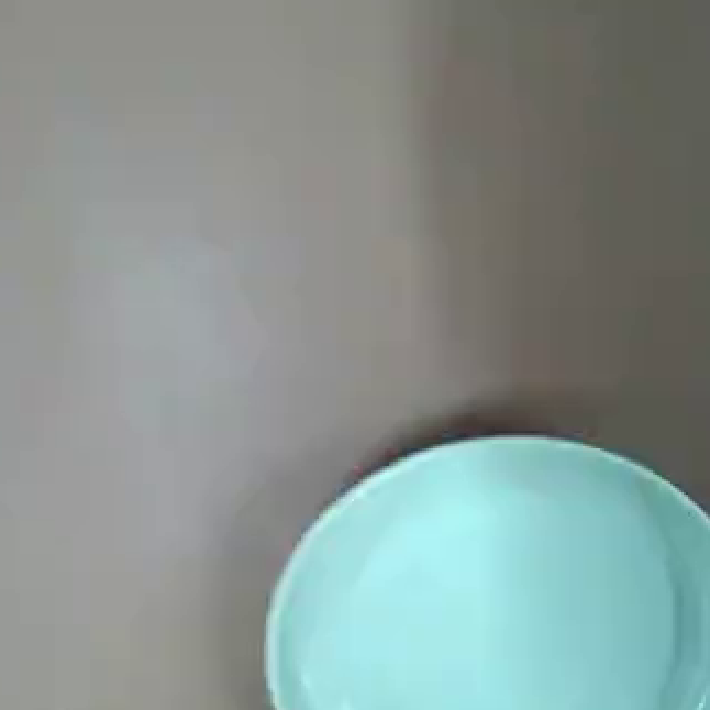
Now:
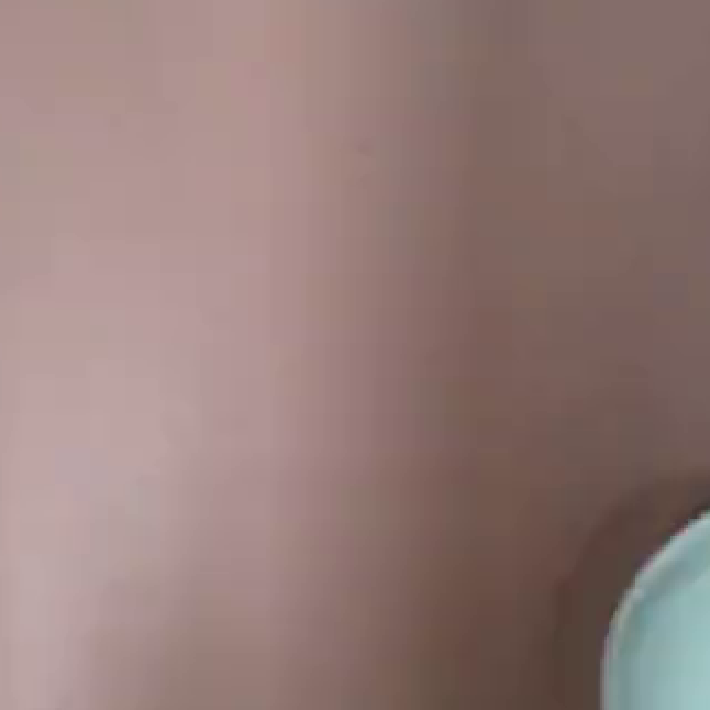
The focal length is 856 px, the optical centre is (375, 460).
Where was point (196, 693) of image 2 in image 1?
[286, 259]
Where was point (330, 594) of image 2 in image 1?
[473, 44]
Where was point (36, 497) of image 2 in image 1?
out of view
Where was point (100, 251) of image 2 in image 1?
out of view
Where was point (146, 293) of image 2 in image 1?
out of view
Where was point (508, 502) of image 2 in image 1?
out of view
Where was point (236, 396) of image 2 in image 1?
out of view
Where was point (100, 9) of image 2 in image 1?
out of view
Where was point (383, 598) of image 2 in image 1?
[560, 35]
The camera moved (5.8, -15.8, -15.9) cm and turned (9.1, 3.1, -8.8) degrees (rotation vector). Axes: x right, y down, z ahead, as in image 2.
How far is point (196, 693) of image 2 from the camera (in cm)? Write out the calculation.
Same point in image 1: (286, 259)
Lens distortion: small
With the camera's turn undone = (286, 259) rotated by (-9.1, -3.1, 8.8) degrees = (263, 383)
Parallax in y = 383 − 693 = -310 px
Pixels from centre = 383 − 460 = -77 px
Depth = (focal length × move down − pixels from centre × move ahead) / parallax = (856 × (-15.8) − (-77) × (-15.9)) / (-310) = (-13524.8 − 1224.3) / (-310) = -14749.1 / (-310) = 47.6 cm
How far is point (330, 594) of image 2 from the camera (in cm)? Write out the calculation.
Same point in image 1: (473, 44)
Lens distortion: small
With the camera's turn undone = (473, 44) rotated by (-9.1, -3.1, 8.8) degrees = (470, 217)
Parallax in y = 217 − 594 = -377 px
Pixels from centre = 217 − 460 = -243 px
Depth = (focal length × move down − pixels from centre × move ahead) / parallax = (856 × (-15.8) − (-243) × (-15.9)) / (-377) = (-13524.8 − 3863.7) / (-377) = -17388.5 / (-377) = 46.1 cm
